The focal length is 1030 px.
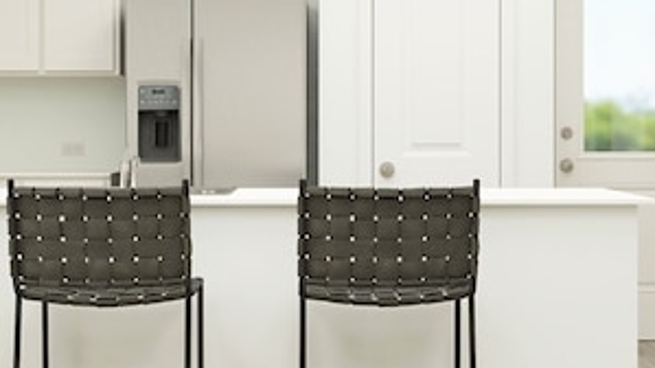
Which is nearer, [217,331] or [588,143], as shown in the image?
[217,331]

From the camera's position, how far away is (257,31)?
498 centimetres

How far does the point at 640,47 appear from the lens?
5681 mm

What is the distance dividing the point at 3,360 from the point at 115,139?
254 cm

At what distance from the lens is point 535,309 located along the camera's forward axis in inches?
129

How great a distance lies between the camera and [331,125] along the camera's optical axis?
5.00 m

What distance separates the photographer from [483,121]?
16.3 ft

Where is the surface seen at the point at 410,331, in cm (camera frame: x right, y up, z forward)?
(26, -46, 325)

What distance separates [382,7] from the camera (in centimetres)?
498

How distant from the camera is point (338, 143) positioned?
5.01 meters

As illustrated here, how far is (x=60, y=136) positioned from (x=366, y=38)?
186 centimetres

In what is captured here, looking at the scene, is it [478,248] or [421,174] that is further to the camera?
[421,174]

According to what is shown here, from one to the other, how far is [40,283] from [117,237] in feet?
0.82

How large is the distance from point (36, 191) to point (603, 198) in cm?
174

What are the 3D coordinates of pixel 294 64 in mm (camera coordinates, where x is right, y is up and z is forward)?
(-160, 582, 4977)

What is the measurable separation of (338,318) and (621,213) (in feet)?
3.12

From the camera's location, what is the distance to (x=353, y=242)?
2.79m

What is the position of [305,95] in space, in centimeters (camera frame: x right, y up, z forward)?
(-11, 43, 499)

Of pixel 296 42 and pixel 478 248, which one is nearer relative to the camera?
pixel 478 248

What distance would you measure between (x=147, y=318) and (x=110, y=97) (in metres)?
2.64

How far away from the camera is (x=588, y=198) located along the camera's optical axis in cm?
326
